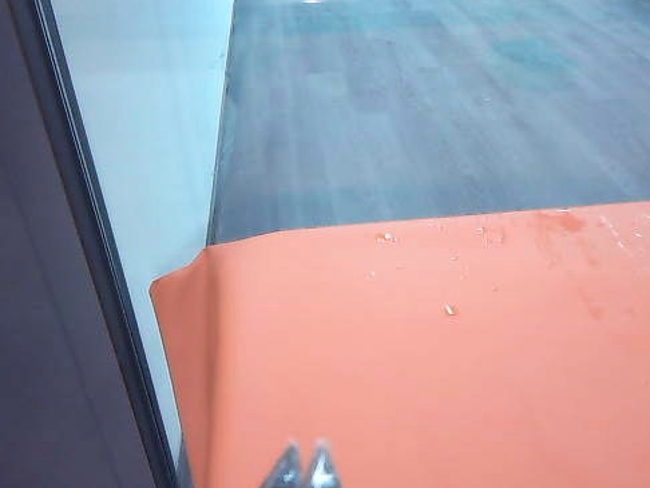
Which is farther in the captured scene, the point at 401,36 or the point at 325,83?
the point at 401,36

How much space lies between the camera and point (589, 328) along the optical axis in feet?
1.255

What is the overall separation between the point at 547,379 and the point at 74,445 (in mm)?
408

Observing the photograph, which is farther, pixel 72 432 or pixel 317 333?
pixel 72 432

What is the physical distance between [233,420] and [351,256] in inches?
6.33

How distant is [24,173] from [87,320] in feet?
0.415

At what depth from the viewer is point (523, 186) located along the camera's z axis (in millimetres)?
1888

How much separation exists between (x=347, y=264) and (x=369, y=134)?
5.982ft

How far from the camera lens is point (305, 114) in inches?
93.49

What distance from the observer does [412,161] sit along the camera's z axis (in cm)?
204.1

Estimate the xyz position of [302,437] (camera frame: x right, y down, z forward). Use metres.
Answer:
(-0.011, 0.102, 0.325)

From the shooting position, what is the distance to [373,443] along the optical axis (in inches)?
12.58

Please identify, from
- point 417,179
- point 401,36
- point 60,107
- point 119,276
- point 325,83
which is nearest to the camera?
point 60,107

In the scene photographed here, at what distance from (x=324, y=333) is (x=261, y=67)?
2598 millimetres

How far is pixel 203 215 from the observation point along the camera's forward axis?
62.92 inches

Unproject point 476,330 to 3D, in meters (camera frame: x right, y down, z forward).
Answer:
(0.097, 0.056, 0.385)

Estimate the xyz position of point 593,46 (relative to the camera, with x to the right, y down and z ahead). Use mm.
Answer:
(1350, -998, 2970)

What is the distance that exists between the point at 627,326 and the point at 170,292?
326 millimetres

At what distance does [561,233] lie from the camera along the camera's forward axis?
0.470 metres

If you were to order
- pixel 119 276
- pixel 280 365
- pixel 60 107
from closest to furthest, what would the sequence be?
pixel 280 365, pixel 60 107, pixel 119 276

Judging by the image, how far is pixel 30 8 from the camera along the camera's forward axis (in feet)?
1.342

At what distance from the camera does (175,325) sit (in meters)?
0.439

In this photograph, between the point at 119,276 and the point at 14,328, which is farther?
the point at 119,276
